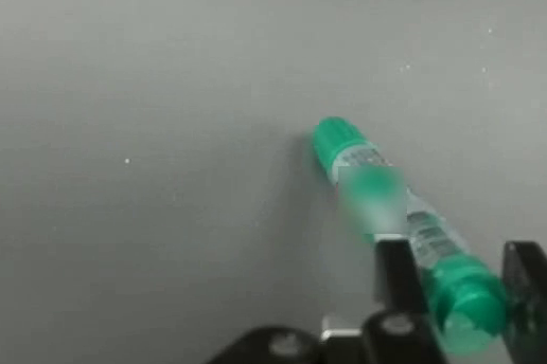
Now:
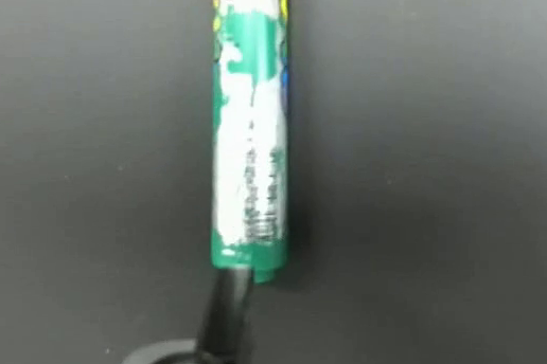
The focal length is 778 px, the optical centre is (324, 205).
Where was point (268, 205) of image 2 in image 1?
moved
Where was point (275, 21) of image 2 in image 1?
moved
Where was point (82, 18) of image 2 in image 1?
[27, 119]
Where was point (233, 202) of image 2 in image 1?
moved
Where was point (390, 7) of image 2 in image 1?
[251, 101]
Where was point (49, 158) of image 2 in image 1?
[2, 223]
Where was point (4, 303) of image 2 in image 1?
out of view
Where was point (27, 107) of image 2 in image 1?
out of view
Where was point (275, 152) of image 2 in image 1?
moved
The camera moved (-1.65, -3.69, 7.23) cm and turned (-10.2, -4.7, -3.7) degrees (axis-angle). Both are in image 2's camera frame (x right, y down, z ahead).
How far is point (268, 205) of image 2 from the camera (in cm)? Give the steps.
Match in image 1: it moved, so can't triangulate
Depth ≈ 19.2 cm
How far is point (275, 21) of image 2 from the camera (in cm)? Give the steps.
Match in image 1: it moved, so can't triangulate
Depth ≈ 18.6 cm
